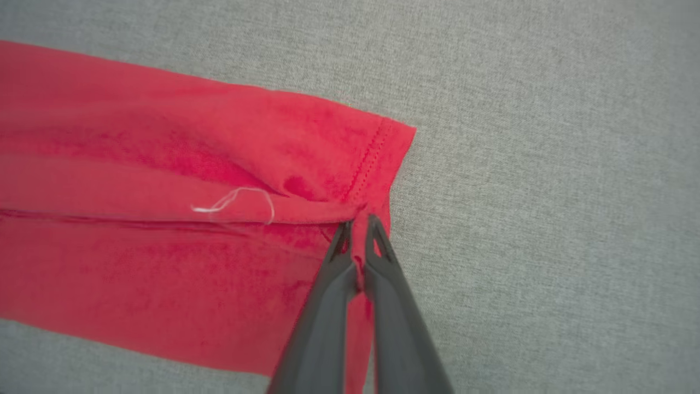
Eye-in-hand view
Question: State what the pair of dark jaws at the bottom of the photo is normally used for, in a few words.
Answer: Gripping objects

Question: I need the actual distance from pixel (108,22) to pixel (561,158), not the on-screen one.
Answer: 25.7 centimeters

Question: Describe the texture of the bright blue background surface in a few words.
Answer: The surface is grey, not blue

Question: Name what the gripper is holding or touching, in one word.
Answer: Fabric

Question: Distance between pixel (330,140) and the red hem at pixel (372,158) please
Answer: 2.2 centimeters

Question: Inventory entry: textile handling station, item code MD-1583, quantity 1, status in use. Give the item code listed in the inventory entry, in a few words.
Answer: MD-1583

